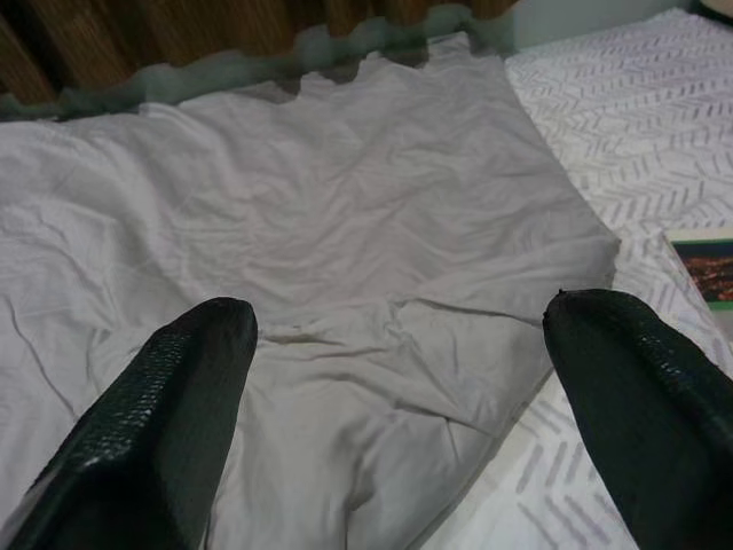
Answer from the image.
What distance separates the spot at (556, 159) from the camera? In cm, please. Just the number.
62.4
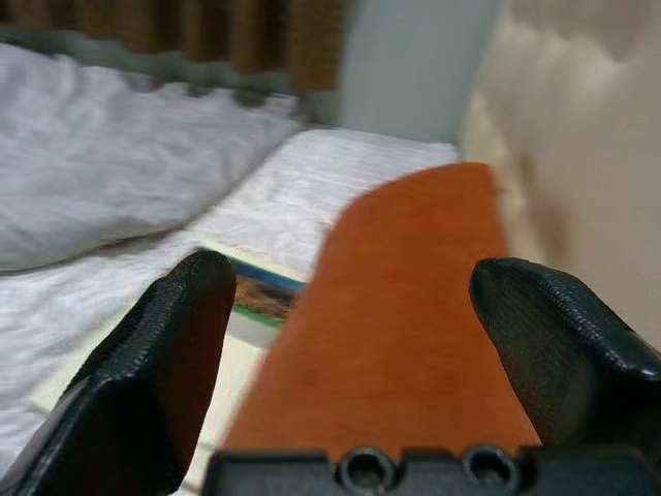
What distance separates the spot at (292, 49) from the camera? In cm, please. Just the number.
97.0
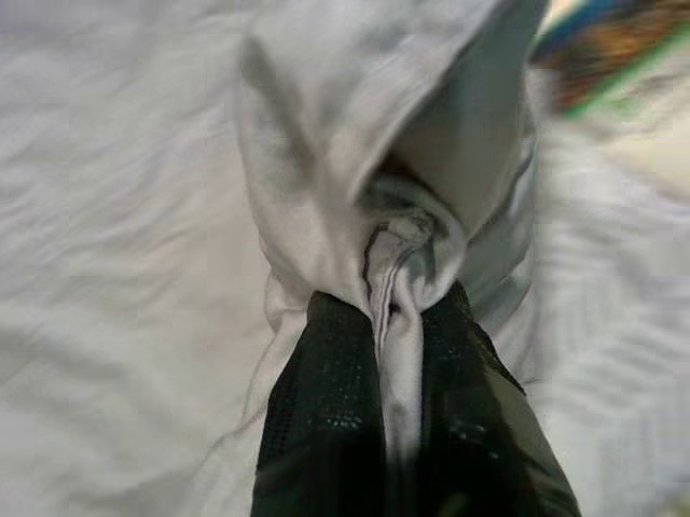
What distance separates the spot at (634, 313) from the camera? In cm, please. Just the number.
26.5
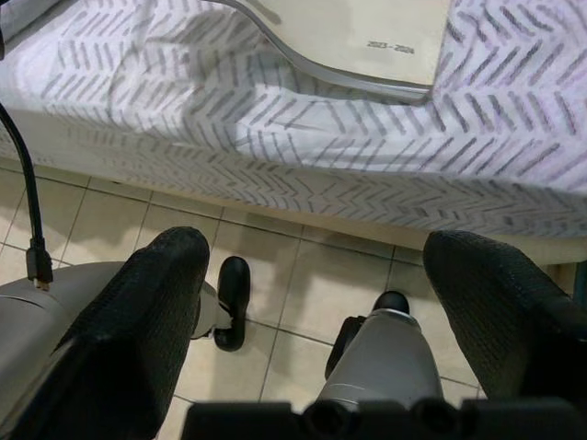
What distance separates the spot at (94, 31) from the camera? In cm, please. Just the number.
40.3
